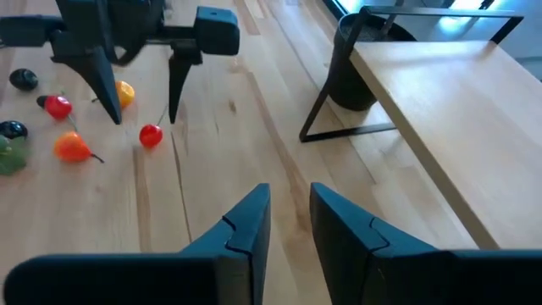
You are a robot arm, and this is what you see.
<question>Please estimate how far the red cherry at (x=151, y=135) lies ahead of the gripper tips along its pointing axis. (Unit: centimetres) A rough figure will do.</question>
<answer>19 centimetres</answer>
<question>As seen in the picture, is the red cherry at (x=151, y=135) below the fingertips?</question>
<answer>no</answer>
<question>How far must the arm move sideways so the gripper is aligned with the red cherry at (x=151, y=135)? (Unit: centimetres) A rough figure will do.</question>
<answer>left: 14 centimetres</answer>
